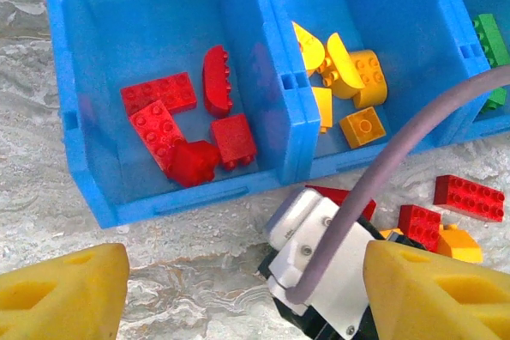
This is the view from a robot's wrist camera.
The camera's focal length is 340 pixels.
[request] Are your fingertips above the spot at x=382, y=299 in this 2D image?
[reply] yes
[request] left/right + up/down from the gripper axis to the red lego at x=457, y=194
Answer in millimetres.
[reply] 213 right, 125 down
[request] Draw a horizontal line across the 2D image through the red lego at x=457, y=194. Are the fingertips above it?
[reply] no
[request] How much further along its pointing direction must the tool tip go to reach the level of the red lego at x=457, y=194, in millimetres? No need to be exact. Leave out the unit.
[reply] 207
